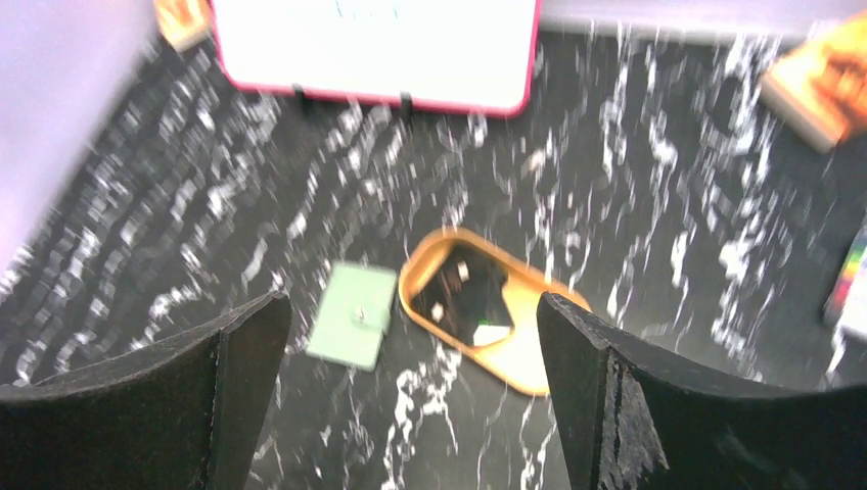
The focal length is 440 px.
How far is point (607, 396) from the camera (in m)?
0.091
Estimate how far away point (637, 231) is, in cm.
47.4
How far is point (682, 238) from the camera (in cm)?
46.3
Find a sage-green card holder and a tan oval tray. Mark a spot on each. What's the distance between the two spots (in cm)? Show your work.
Sage-green card holder: at (353, 315), depth ≈ 47.5 cm
Tan oval tray: at (510, 357), depth ≈ 44.2 cm
Offset in the image plane ≈ 16.7 cm
Depth offset = 47.5 - 44.2 = 3.3 cm
Distance = √(offset in the image plane² + depth offset²) = √(16.7² + 3.3²) = 17.0 cm
